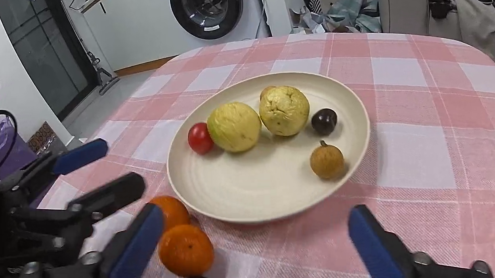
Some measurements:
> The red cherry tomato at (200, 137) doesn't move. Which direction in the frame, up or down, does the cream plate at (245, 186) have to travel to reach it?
up
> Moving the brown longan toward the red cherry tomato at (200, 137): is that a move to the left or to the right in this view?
left
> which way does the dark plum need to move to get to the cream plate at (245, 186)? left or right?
left
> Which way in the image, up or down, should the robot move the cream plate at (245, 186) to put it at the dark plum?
up
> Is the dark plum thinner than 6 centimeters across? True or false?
true
